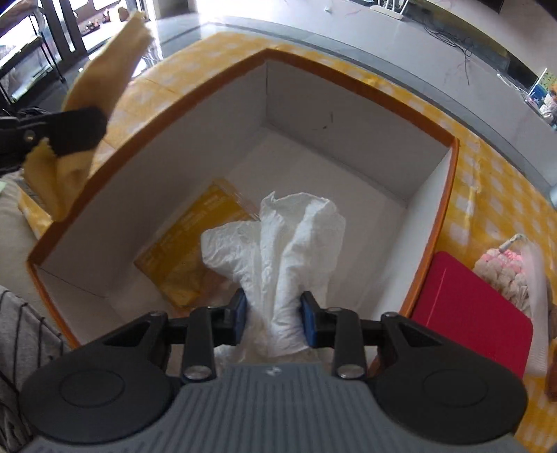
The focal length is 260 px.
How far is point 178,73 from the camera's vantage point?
0.37 metres

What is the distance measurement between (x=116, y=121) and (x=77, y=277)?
0.880 ft

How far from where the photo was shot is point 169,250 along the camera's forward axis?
0.19 meters

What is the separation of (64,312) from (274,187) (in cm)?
22.5

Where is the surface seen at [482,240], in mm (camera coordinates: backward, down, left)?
(-259, 8, -266)

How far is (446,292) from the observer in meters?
0.11

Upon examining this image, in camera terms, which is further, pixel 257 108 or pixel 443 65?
pixel 443 65

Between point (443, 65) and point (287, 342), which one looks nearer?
point (287, 342)

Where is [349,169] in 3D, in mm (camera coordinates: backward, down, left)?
(-283, -74, -83)

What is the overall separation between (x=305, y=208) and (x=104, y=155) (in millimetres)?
302

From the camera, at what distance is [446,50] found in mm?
924

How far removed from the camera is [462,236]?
259 millimetres

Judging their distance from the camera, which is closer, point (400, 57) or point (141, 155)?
point (141, 155)

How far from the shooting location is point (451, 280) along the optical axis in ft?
0.38

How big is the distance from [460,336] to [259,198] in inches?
8.53

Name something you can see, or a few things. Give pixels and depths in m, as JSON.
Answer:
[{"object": "red flat case", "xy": [470, 314], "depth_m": 0.109}, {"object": "crumpled white tissue", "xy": [285, 244], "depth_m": 0.132}, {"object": "box", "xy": [348, 139], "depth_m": 0.257}, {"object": "yellow packet", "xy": [185, 251], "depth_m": 0.191}, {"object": "yellow cloth", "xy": [111, 70], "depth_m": 0.067}]

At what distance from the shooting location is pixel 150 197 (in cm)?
21.0

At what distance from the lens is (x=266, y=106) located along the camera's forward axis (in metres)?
0.29
